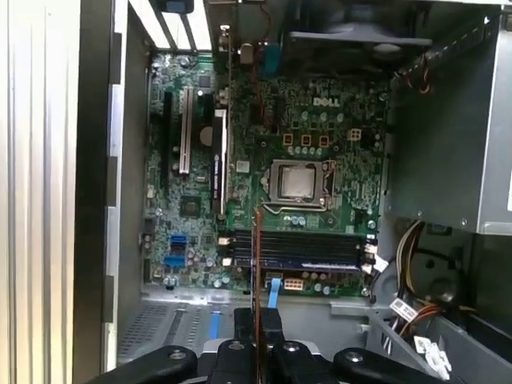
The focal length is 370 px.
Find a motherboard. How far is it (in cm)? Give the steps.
Position in the image: (296, 143)
Edge pixels: (146, 168), (380, 181)
Size in pixels = sqrt((380 - 146)^2 + (181 - 168)^2) = 234 px
True size: about 24.4 cm
Distance from the camera = focal length * true size / size in pixels = 370 * 24.4 / 234 = 38.6 cm
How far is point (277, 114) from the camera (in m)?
0.37
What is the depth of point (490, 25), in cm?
23.4
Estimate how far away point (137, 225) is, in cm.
35.9
